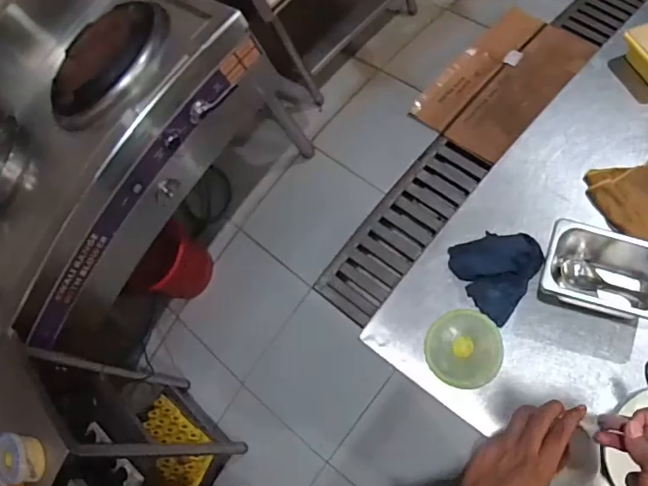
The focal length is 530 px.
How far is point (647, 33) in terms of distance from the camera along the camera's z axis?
0.739 meters

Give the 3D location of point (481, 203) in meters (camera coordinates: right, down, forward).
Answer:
(0.238, -0.063, 0.782)

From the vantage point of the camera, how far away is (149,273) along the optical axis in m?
1.510

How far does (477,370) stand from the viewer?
0.664 m

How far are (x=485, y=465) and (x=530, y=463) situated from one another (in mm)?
45

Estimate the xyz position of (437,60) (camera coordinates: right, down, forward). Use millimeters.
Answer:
(359, -660, 1786)

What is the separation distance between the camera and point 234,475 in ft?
5.051

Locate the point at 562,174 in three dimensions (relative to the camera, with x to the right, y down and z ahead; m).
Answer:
(0.362, -0.116, 0.758)

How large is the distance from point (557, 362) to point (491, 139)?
112.5cm

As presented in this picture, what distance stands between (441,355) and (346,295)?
0.960m

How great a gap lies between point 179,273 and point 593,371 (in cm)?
130.8

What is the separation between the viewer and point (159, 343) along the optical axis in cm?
175.5

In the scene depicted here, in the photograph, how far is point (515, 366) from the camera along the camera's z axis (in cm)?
68.1

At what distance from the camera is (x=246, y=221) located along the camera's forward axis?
5.959ft

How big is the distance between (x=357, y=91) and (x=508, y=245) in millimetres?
1269

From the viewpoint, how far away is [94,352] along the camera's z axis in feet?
5.350

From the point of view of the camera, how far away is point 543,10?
169.7 cm

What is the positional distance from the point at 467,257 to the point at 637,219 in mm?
264
